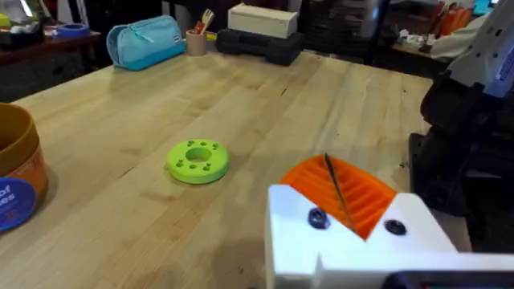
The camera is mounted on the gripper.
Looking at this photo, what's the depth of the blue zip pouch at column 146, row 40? Looks like 73.1 cm.
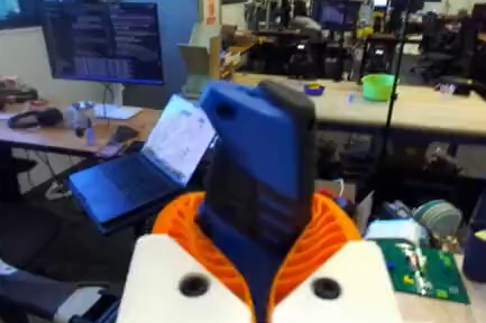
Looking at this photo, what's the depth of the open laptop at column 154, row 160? Looks like 126.3 cm.
